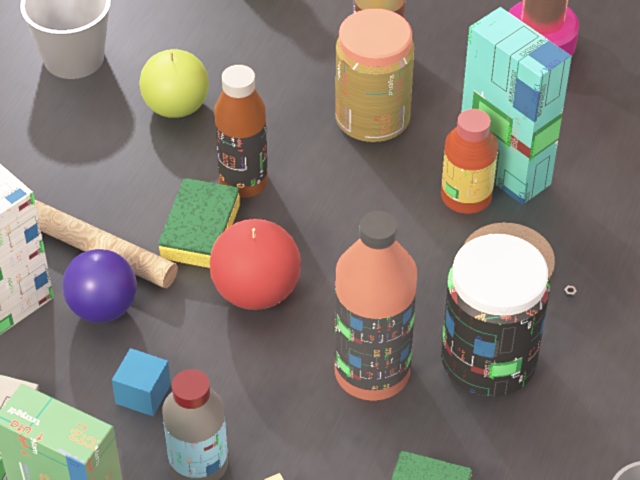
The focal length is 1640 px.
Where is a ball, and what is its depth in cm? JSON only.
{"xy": [99, 285], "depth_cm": 145.3}
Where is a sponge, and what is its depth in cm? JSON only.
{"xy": [198, 221], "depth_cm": 154.7}
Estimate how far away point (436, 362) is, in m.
1.47
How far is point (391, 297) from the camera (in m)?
1.34
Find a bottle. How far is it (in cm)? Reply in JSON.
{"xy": [469, 163], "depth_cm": 153.4}
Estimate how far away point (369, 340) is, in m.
1.38
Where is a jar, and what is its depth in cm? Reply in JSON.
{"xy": [374, 75], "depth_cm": 157.1}
